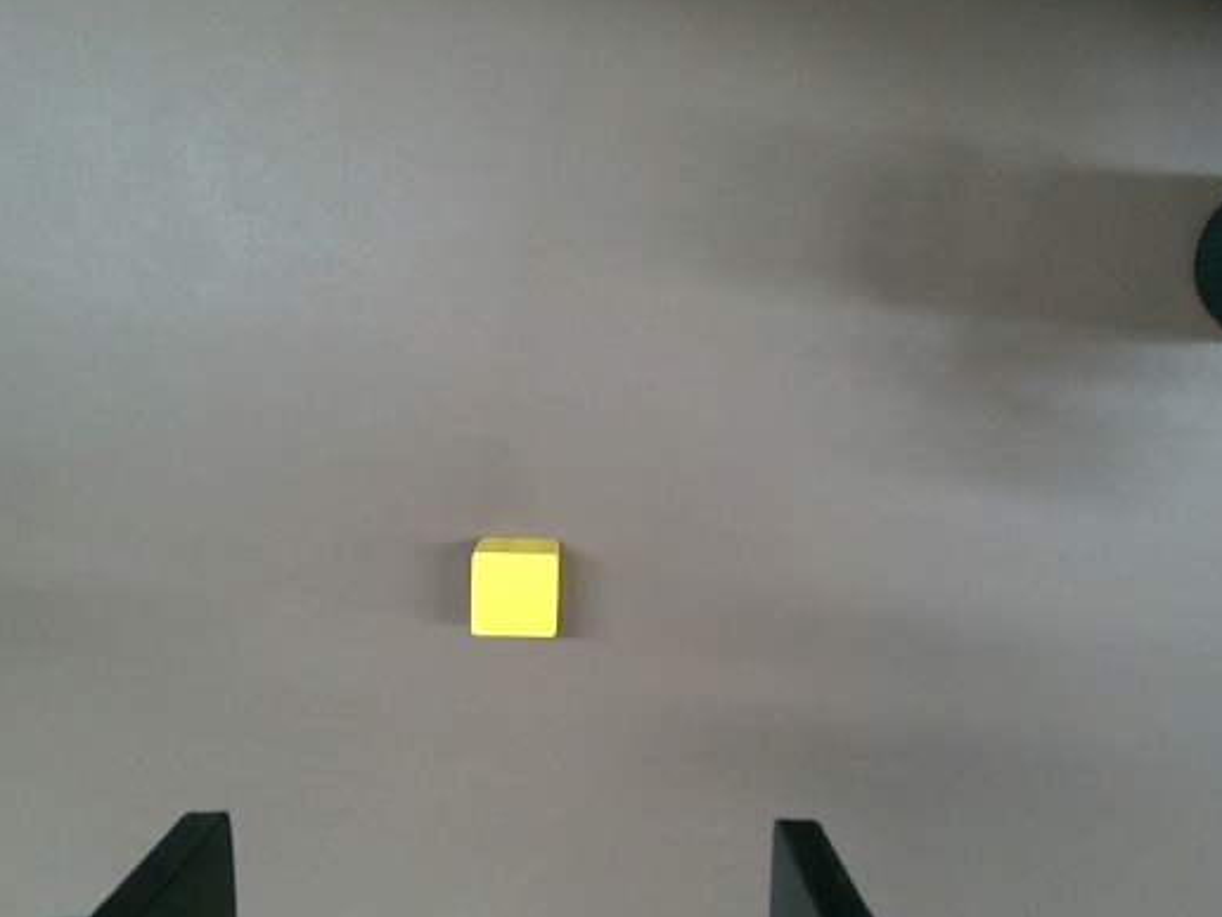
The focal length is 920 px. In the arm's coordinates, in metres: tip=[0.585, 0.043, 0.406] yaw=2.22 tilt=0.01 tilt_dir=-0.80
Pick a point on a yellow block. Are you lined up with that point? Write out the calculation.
Yellow block: at (515, 569)
Going straight down, the gripper lands at: (555, 527)
Offset right in the image ~ -0.023 m
Offset up in the image ~ -0.017 m
Image right, in the arm's axes = (cos(yaw), sin(yaw)) = (cos(2.22), sin(2.22)) = (-0.605, 0.797)
Image up, in the arm's axes = (-sin(yaw), cos(yaw)) = (-0.797, -0.605)
Move = offset right * image right + offset up * image up = -0.023 * (-0.605, 0.797) + (-0.017) * (-0.797, -0.605) = (0.027, -0.008) m
New position = tip + move = (0.585, 0.043) + (0.027, -0.008) = (0.612, 0.035) m
Distance to move = sqrt(0.027**2 + (-0.008)**2) = 0.028 m
Lined up (within 0.02 m)? 0.028 >= 0.02, so no
